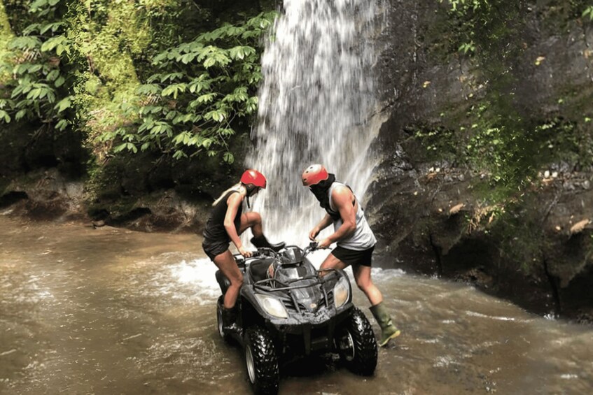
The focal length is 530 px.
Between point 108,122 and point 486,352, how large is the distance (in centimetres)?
760

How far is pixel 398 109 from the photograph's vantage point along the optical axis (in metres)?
7.79

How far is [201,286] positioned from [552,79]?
15.8 feet

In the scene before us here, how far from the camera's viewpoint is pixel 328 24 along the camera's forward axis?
30.2ft

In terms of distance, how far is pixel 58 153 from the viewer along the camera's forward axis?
11.1 metres

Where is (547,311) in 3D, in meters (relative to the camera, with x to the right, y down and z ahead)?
(2.65, 1.20, 5.57)

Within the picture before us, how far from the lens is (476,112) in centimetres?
685

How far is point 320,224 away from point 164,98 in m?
5.96

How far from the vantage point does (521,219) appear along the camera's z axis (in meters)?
6.00

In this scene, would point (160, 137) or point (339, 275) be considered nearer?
point (339, 275)

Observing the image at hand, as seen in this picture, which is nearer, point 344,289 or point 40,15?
point 344,289

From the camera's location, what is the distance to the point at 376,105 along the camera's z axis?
8.25 m

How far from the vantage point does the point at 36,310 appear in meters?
5.77

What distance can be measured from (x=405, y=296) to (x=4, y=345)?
4.12 metres

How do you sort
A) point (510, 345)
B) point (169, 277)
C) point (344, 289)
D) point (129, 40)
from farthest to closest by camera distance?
point (129, 40), point (169, 277), point (510, 345), point (344, 289)

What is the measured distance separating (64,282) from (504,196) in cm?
556

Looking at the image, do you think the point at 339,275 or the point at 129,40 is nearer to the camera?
the point at 339,275

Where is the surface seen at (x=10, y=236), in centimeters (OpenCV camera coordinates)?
(-495, 68, 915)

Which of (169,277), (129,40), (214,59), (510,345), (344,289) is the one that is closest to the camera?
(344,289)

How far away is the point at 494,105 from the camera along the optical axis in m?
6.67

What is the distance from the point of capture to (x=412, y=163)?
293 inches

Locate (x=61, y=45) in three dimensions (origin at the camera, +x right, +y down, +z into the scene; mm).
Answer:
(-4544, -2934, 10203)

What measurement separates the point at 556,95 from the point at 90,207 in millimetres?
8377
